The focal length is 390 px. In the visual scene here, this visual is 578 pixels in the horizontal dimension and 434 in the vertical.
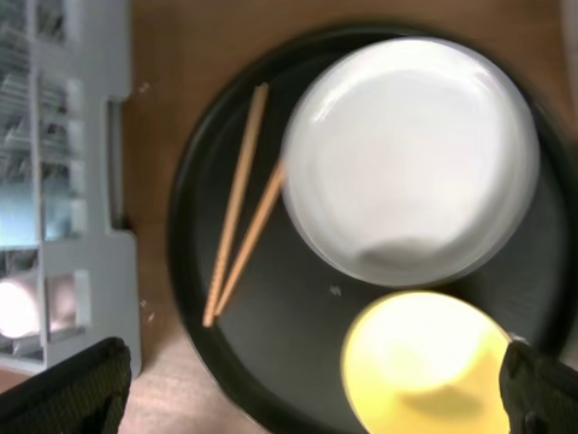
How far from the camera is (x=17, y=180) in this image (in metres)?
0.528

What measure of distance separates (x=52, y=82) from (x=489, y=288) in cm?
43.4

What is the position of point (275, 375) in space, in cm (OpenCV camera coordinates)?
(-1.3, 15.0, 37.1)

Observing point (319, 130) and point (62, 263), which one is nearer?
point (319, 130)

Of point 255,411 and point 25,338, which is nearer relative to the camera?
point 255,411

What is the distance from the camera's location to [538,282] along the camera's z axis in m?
0.265

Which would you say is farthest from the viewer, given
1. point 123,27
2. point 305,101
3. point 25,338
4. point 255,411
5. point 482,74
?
point 123,27

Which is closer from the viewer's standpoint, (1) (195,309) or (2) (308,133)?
(2) (308,133)

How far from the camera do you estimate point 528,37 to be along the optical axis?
271 mm

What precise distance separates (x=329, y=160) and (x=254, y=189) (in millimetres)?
81

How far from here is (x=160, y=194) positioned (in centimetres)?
44.0

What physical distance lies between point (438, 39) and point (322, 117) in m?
0.108

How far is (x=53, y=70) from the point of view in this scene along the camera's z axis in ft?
1.268

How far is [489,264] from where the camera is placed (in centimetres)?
28.1

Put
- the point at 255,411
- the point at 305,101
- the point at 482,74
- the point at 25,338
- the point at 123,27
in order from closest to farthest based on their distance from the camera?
1. the point at 482,74
2. the point at 305,101
3. the point at 255,411
4. the point at 25,338
5. the point at 123,27

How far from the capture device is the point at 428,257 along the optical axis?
0.299 metres

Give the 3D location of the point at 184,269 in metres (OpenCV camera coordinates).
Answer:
(-0.106, 0.054, 0.409)

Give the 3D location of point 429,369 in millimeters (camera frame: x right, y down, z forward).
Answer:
(111, 120, 300)

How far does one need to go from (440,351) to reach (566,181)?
0.153 meters

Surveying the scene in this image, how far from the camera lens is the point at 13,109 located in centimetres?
47.6

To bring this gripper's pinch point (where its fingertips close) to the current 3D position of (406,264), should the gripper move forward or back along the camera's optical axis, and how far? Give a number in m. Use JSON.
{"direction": "forward", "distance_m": 0.212}

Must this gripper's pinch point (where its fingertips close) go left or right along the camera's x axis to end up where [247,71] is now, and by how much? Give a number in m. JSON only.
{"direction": "left", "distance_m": 0.043}

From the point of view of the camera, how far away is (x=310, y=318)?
0.352 meters

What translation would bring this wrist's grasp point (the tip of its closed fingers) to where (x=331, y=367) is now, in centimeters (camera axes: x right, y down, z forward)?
(3.2, 9.7, 24.8)

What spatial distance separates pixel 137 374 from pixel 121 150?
0.259m

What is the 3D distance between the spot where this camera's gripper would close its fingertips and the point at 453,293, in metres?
0.233

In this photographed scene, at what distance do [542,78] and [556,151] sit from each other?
57mm
